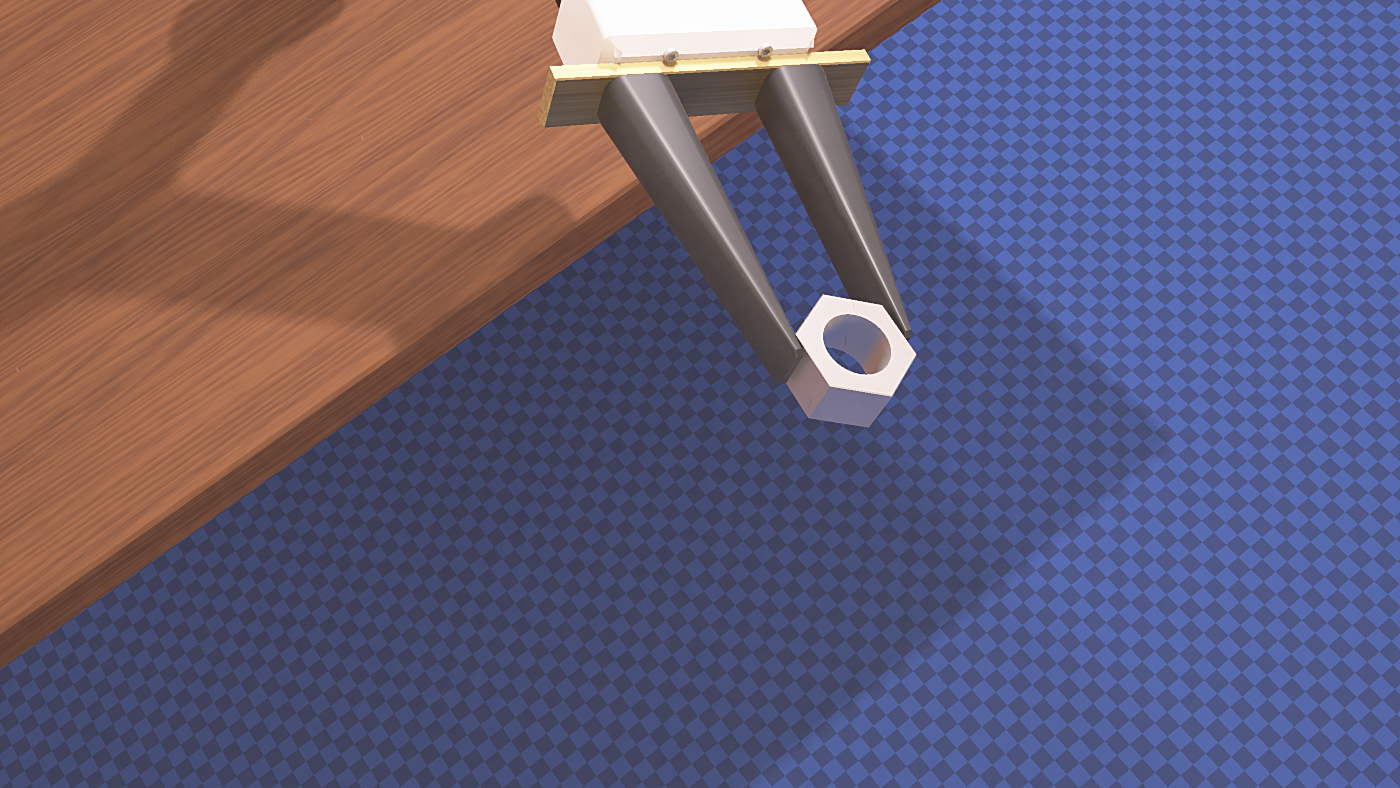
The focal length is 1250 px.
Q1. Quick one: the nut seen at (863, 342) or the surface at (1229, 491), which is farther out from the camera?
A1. the surface at (1229, 491)

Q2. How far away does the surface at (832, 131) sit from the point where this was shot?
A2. about 39.8 cm

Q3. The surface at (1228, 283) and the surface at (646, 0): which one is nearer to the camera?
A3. the surface at (646, 0)

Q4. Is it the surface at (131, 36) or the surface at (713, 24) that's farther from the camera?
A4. the surface at (131, 36)

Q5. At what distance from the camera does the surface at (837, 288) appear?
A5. about 130.9 cm

